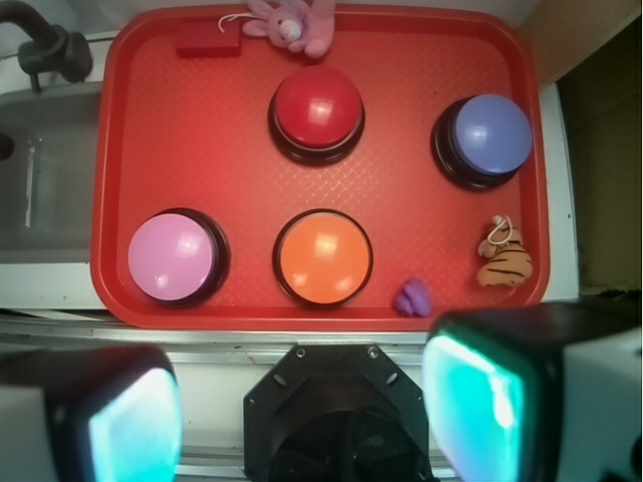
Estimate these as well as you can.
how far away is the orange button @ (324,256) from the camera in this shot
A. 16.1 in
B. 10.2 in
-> B
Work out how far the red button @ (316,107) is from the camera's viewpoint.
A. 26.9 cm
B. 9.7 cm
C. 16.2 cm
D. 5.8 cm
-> A
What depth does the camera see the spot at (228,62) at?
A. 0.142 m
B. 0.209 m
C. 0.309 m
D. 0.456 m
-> C
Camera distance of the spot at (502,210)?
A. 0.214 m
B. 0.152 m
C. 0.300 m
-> C
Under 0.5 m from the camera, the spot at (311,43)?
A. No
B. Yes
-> B
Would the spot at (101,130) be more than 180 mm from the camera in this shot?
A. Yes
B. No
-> A
